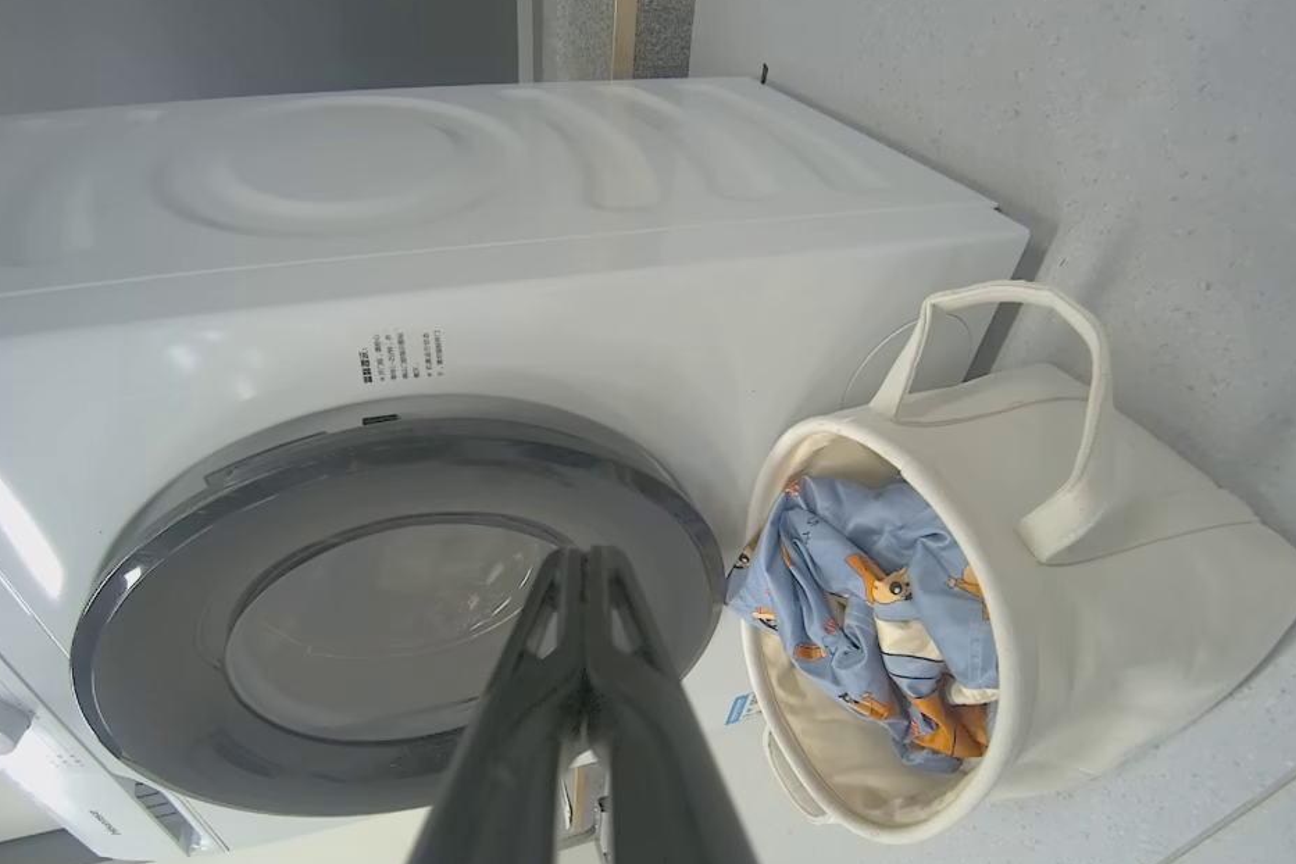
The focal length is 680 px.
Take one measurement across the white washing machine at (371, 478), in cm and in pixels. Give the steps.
True span ~ 65.6 cm
Opposite edges: (345, 94), (395, 808)
Span in the image = sqrt((395 - 345)**2 + (808 - 94)**2) = 716 px
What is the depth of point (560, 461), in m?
0.435
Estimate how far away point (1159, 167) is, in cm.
38.9
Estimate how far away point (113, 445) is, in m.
0.398
